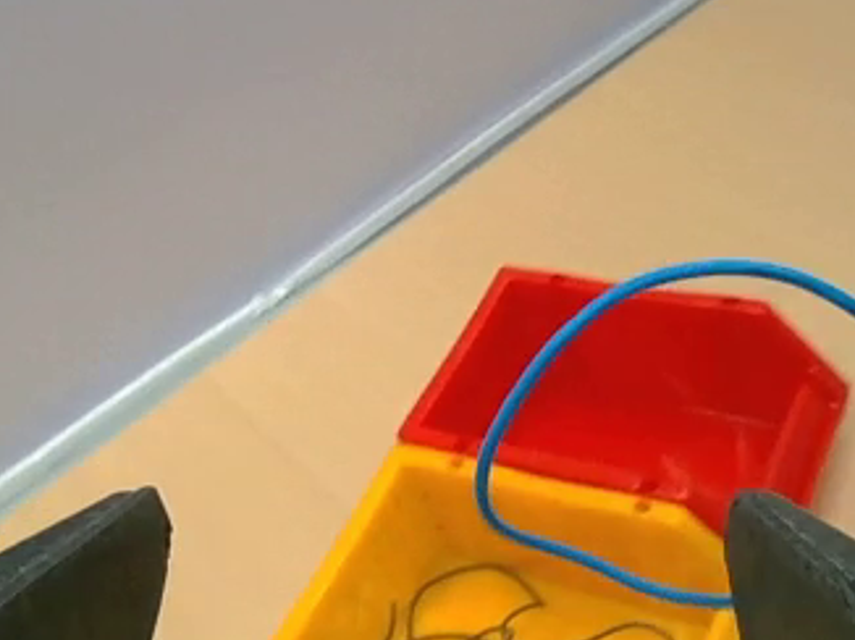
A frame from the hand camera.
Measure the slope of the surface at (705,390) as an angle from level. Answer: Approx. 86°.
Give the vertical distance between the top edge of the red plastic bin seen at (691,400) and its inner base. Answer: Approx. 8 cm.
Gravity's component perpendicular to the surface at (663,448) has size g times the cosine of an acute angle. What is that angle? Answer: Approx. 1°.
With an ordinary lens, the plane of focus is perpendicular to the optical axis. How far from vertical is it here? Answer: Approx. 41°.
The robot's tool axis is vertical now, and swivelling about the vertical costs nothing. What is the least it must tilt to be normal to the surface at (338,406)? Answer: Approx. 0°.
